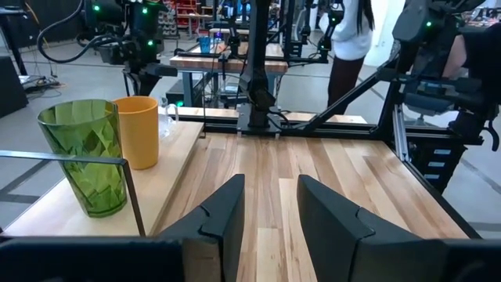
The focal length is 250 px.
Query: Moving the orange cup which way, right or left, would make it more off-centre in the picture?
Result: left
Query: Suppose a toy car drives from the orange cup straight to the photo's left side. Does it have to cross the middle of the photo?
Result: no
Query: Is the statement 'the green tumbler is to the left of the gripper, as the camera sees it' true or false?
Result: true
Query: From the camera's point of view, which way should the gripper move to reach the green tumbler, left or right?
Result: left
